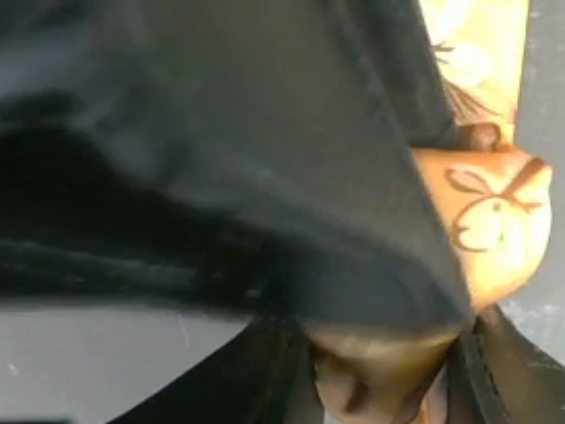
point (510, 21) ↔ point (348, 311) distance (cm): 5.5
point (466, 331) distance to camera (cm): 11.3
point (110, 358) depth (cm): 16.5
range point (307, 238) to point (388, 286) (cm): 1.7
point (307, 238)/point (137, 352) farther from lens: point (137, 352)
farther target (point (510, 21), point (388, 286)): point (510, 21)
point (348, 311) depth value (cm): 10.0
